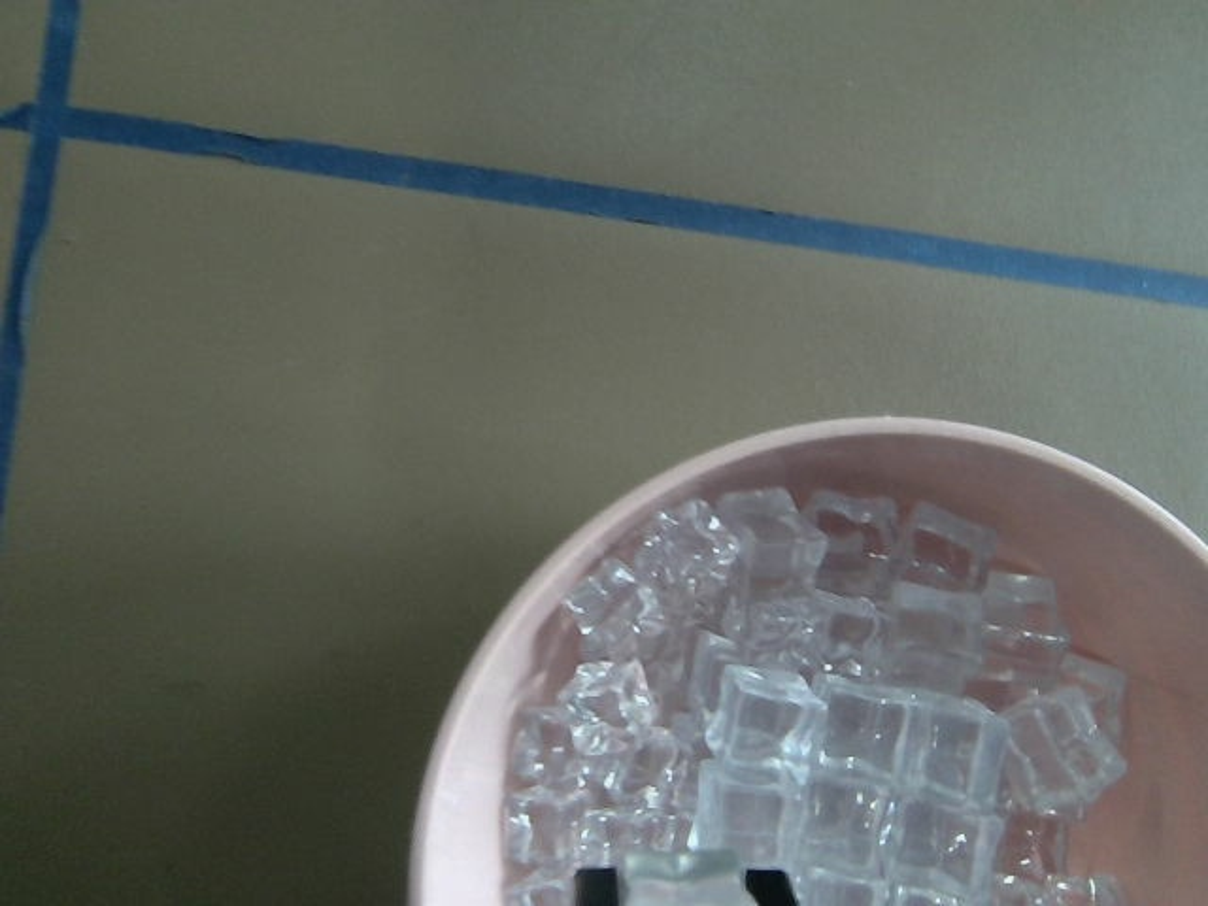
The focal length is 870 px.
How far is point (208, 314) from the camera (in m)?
0.280
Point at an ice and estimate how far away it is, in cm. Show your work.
Pixel: (1063, 759)
Opposite edges: (1009, 781), (1098, 728)
Apparent size = sqrt((1098 - 1009)^2 + (781 - 728)^2) = 104 px
Actual size ≈ 2.7 cm
Depth = focal length * actual size / apparent size = 870 * 2.7 / 104 = 22.6 cm
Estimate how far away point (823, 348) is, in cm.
28.3
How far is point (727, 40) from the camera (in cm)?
28.3
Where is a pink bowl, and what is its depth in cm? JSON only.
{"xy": [1125, 565], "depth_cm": 20.7}
